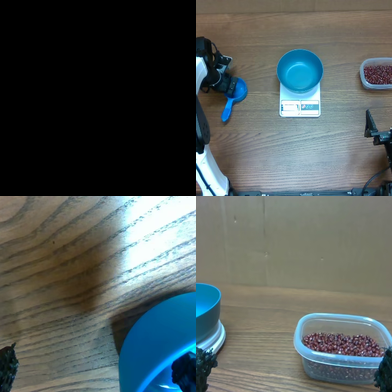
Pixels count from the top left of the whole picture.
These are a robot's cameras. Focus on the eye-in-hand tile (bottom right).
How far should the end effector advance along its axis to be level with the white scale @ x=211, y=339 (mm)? Around 183 mm forward.
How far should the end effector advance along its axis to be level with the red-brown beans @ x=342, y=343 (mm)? Around 179 mm forward.
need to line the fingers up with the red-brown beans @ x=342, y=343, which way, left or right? Right, no doubt.
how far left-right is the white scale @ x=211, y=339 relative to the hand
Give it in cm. For the white scale @ x=211, y=339: 15.6 cm to the left.
